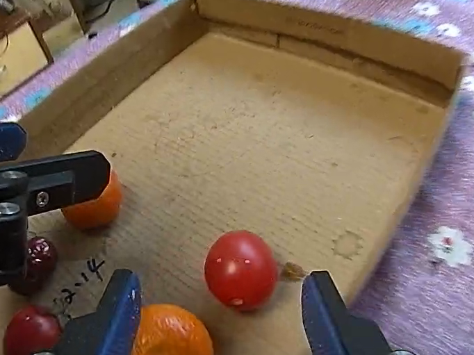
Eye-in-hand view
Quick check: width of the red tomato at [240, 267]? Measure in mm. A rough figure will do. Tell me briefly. 29 mm wide.
